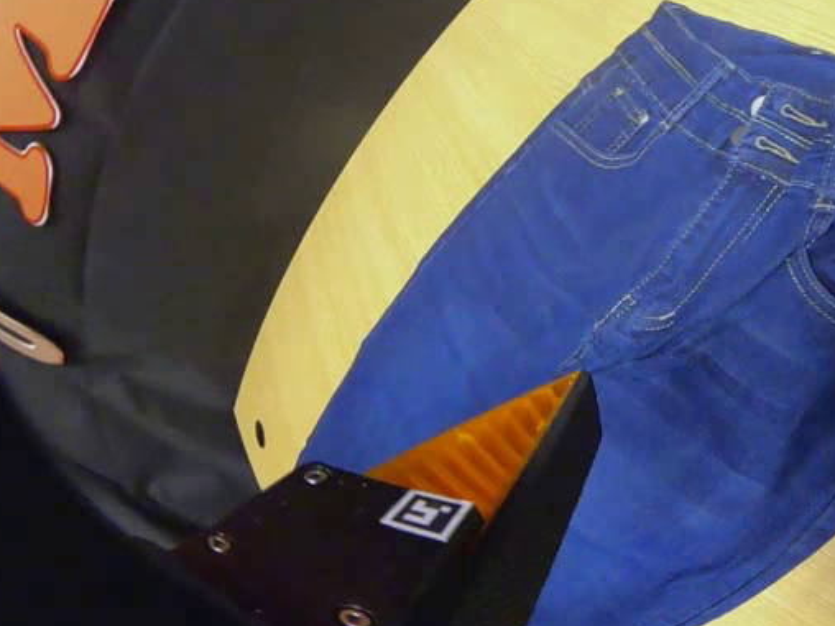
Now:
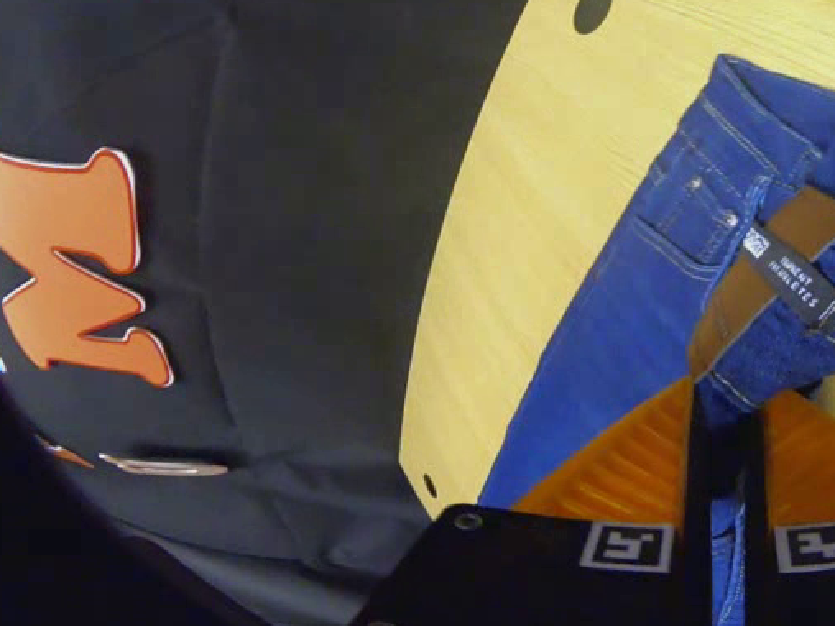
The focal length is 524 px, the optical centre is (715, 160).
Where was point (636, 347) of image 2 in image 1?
[523, 238]
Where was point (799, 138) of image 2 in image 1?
[720, 57]
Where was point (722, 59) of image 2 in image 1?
[666, 4]
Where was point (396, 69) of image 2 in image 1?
out of view
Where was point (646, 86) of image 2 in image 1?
[595, 26]
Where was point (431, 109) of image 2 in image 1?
[386, 33]
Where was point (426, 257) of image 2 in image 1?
[326, 182]
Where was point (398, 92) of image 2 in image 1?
[367, 6]
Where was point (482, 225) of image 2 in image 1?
[395, 148]
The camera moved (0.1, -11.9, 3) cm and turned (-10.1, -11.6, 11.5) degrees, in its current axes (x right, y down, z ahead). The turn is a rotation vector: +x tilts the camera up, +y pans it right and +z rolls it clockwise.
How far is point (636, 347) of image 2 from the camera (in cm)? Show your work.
Match in image 1: (523, 238)
Lens distortion: too large to triangulate
Depth ≈ 31.3 cm
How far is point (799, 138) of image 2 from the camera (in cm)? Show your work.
Match in image 1: (720, 57)
Lens distortion: too large to triangulate
Depth ≈ 26.4 cm
